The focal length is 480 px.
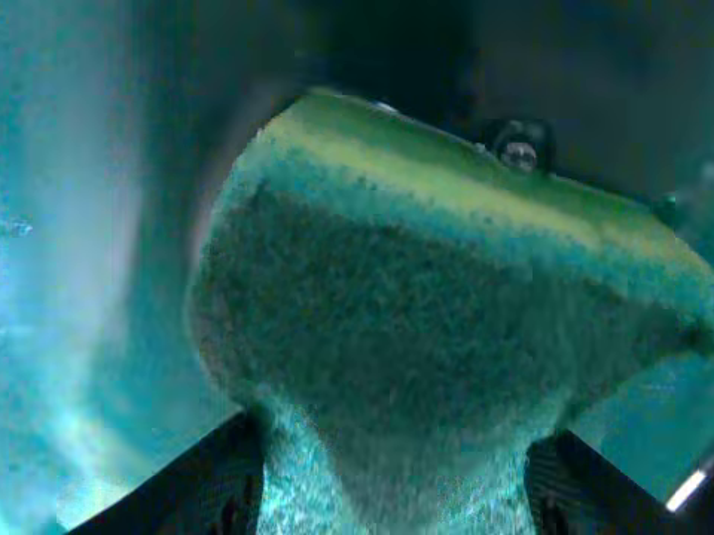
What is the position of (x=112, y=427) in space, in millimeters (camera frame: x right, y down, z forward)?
(-57, 37, 116)

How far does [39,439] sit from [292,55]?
0.350ft

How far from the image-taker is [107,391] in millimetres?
110

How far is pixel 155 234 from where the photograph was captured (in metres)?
0.091

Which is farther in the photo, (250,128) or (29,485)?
(29,485)

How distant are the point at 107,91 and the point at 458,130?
0.056 m

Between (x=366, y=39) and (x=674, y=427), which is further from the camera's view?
(x=674, y=427)

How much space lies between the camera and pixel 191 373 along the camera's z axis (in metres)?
0.107

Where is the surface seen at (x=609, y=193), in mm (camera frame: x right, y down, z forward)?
(45, -13, 83)

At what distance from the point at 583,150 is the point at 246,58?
0.187 feet

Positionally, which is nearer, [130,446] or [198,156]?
[198,156]

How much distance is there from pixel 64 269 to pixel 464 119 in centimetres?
7.9

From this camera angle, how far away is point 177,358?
105 millimetres

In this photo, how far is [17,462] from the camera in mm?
123

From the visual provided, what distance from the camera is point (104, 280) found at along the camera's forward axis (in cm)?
9.6

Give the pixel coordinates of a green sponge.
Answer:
[420, 297]

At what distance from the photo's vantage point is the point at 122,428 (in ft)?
0.381

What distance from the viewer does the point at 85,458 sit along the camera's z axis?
122 millimetres
